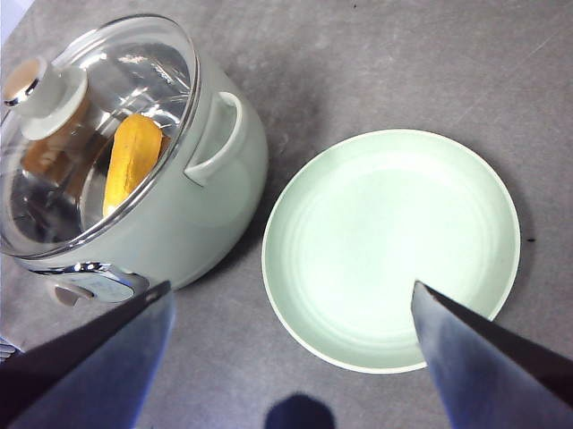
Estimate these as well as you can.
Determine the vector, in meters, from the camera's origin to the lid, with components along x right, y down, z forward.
[-0.169, -0.154, 0.424]
